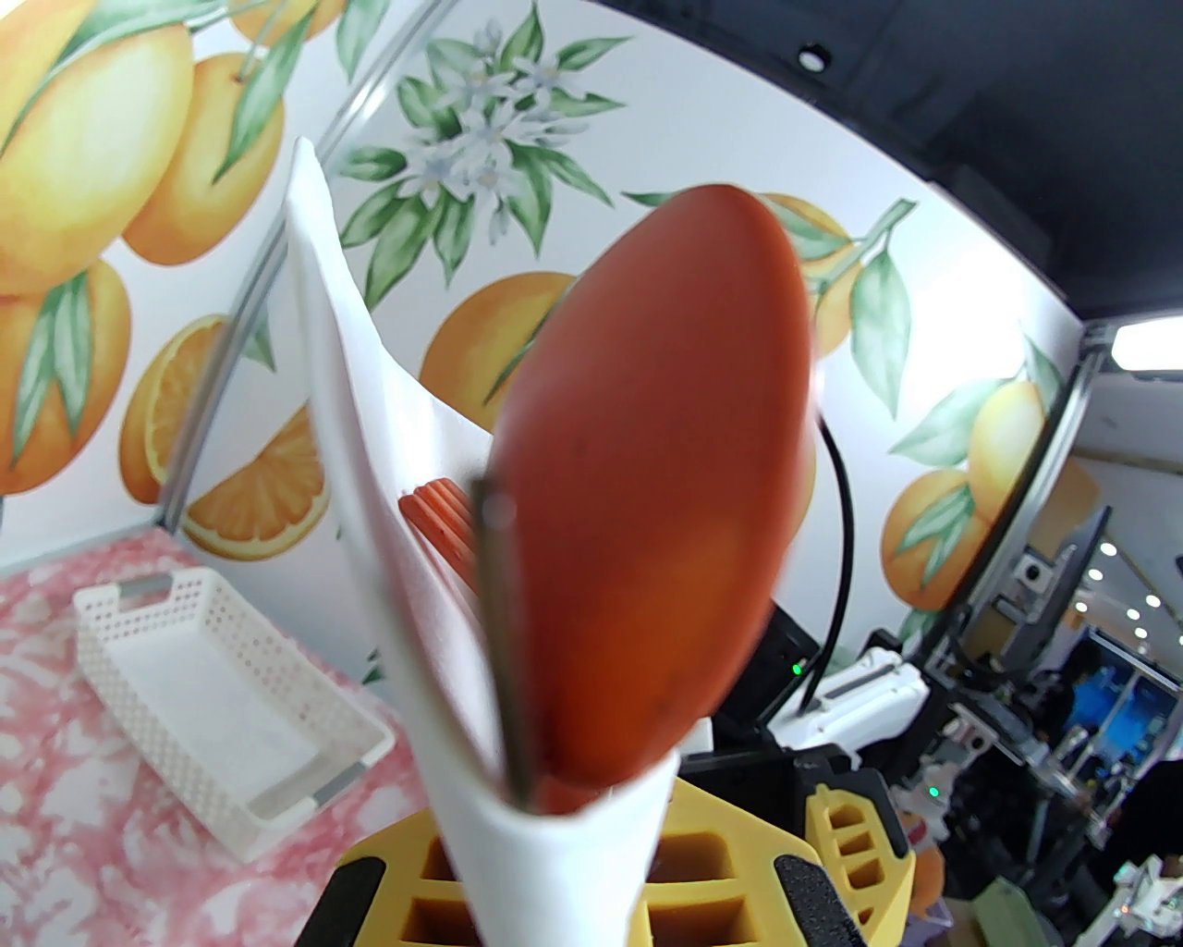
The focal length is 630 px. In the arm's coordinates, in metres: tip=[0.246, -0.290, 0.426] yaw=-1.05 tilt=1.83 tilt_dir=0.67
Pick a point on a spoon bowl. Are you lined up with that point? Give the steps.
Spoon bowl: pixel (648, 481)
Going straight down, the gripper lands: below the picture
Gap right in the picture ≈ -0.012 m
Gap up in the picture ≈ -0.014 m (as if seen from straight overhead; perspective puts the point's pixel above the landing spot)
Picture right, in the arm's axes = (cos(yaw), sin(yaw)) = (cos(-1.05), sin(-1.05)) = (0.498, -0.867)
Picture up, in the arm's axes = (-sin(yaw), cos(yaw)) = (0.867, 0.498)
Move = gap right · picture right + gap up · picture up = -0.012 · (0.498, -0.867) + (-0.014) · (0.867, 0.498) = (-0.018, 0.003) m
Target = tip + move = (0.246, -0.290) + (-0.018, 0.003) = (0.228, -0.287) m
Length of the move = √((-0.018)² + 0.003²) = 0.018 m
Lined up (within 0.02 m)? 0.018 < 0.02, so yes
